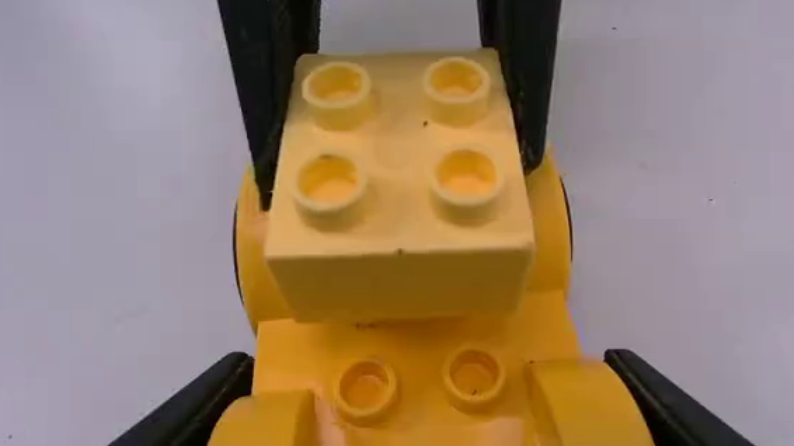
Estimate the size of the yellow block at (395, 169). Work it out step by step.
Actual span: about 4.1 cm
Edge pixels: (392, 55), (401, 317)
Span in the image = sqrt((401 - 392)^2 + (317 - 55)^2) = 262 px
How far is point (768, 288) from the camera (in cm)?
11.3
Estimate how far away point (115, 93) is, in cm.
15.8
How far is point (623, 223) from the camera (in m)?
0.125
